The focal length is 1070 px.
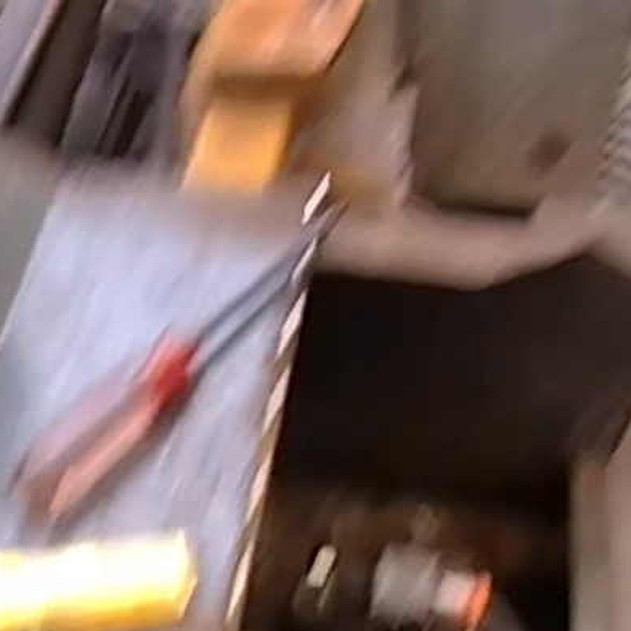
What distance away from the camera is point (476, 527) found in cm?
68.3

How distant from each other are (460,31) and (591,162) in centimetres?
25.1

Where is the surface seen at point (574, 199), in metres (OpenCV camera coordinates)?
(0.347, -0.153, 1.542)

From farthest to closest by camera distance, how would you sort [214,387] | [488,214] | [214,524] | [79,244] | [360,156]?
[488,214], [360,156], [79,244], [214,387], [214,524]

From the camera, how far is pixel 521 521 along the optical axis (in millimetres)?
676

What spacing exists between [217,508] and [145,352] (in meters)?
0.070

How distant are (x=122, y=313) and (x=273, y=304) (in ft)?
0.210

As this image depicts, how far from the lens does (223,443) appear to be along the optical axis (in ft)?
1.302

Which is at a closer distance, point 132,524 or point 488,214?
point 132,524

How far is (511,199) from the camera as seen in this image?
5.130 feet

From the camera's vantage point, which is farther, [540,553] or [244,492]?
[540,553]

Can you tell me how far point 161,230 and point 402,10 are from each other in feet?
3.484

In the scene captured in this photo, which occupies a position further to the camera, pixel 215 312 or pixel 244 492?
pixel 215 312

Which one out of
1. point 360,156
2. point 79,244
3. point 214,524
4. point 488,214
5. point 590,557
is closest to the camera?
point 214,524

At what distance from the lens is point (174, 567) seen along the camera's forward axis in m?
0.351

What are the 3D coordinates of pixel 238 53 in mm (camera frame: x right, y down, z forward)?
(-76, -246, 1041)

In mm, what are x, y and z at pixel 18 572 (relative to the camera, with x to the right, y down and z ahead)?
(-101, 87, 348)

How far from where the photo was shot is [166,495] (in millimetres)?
382

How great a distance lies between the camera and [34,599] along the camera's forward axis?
34.4cm

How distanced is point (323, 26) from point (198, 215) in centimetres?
59.1

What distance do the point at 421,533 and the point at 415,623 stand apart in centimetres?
21.0

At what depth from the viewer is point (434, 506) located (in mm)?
702

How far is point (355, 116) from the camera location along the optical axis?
1.411 metres
